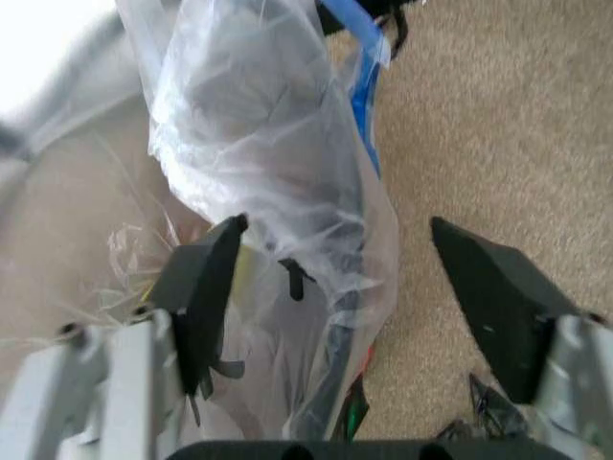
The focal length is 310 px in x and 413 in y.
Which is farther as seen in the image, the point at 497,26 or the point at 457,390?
the point at 497,26

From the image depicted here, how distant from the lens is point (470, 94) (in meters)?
0.36

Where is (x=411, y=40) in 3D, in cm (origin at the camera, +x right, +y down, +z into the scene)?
(14.0, -18.6, 39.9)

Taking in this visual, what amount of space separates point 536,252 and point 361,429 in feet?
0.75

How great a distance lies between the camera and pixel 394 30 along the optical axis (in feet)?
1.33

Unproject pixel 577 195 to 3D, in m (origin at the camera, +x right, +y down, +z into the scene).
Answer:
(0.279, -0.029, 0.313)

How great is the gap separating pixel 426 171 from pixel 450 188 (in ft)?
0.10

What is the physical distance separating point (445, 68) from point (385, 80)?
0.237ft

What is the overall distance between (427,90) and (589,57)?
0.534 ft

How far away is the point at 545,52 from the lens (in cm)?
34.6

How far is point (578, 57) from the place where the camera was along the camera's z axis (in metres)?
0.34

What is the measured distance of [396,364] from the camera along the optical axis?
0.34 meters

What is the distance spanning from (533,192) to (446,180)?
0.278 ft

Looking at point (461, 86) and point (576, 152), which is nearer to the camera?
point (576, 152)

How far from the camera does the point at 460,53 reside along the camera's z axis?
1.234 ft

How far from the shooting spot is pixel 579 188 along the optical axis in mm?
314

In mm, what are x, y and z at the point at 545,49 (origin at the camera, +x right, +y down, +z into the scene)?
(273, -155, 346)

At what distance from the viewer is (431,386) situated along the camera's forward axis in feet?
1.05

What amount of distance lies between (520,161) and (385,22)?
208 mm

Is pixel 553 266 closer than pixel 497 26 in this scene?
Yes

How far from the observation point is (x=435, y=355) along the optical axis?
1.069ft
